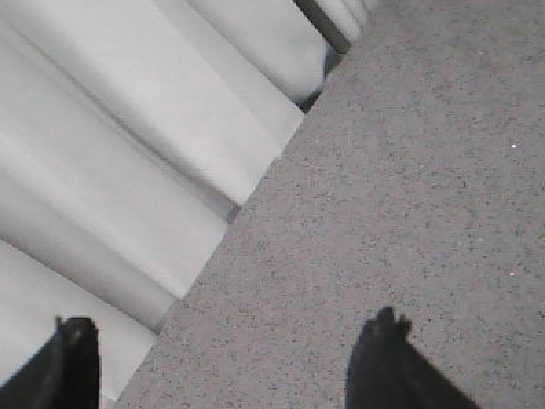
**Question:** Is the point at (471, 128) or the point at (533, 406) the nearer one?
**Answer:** the point at (533, 406)

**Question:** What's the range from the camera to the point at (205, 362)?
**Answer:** around 610mm

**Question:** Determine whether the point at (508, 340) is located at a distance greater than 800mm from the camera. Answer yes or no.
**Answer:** no

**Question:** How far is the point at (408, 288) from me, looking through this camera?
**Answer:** around 557mm

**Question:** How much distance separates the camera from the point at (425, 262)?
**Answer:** around 564mm

